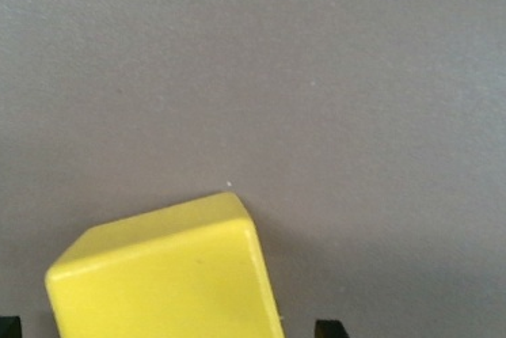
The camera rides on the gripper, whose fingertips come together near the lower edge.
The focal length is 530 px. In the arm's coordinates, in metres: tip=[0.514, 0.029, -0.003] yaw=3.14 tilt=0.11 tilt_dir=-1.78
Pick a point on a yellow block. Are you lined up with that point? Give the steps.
Yellow block: pixel (160, 295)
Where the gripper would land: (173, 335)
Offset right in the image ≈ -0.001 m
Offset up in the image ≈ 0.026 m
Image right, in the arm's axes = (cos(yaw), sin(yaw)) = (cos(3.14), sin(3.14)) = (-1.000, 0.002)
Image up, in the arm's axes = (-sin(yaw), cos(yaw)) = (-0.002, -1.000)
Move = offset right * image right + offset up * image up = -0.001 * (-1.000, 0.002) + 0.026 * (-0.002, -1.000) = (0.001, -0.026) m
Target = tip + move = (0.514, 0.029) + (0.001, -0.026) = (0.515, 0.003) m
Distance to move = sqrt(0.001^2 + (-0.026)^2) = 0.026 m
Lined up (within 0.02 m)? 0.026 >= 0.02, so no
